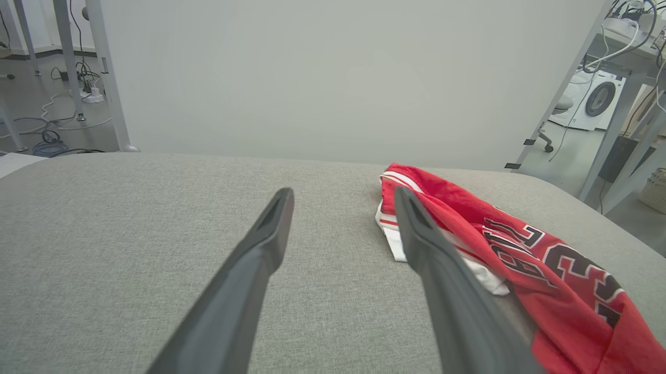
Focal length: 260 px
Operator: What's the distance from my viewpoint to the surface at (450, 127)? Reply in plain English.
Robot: About 29.7 in.
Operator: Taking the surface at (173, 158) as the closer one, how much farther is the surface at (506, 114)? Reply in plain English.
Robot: About 13.5 in.
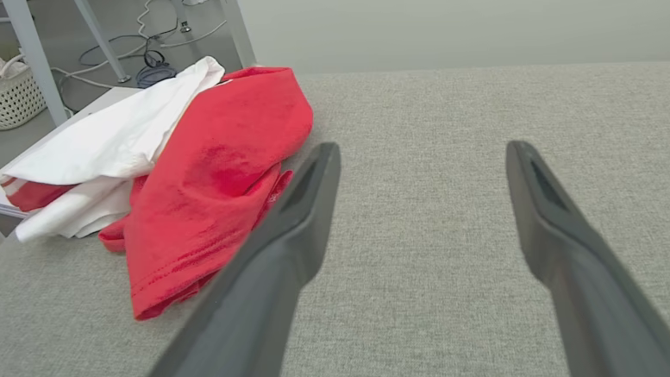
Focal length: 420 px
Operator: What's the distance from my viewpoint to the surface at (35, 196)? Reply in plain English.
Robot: About 13.3 in.
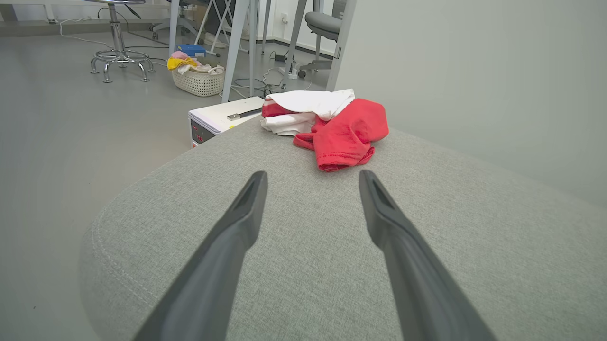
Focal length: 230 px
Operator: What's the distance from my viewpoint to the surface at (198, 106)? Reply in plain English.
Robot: About 48.7 in.
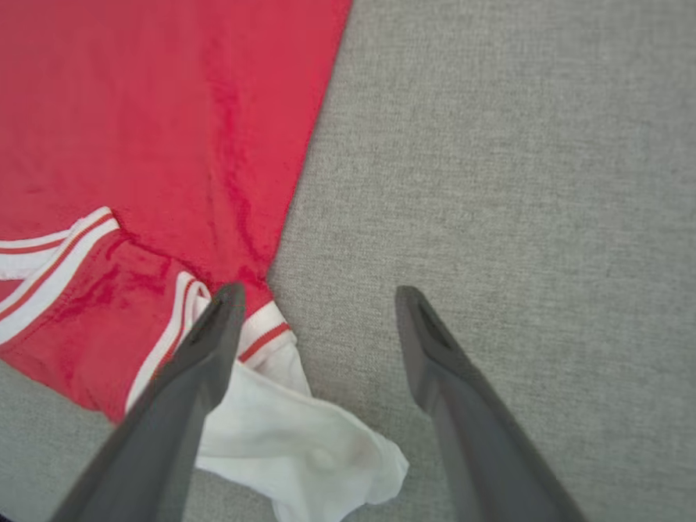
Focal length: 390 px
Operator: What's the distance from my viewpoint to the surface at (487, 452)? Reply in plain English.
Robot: About 2.6 in.
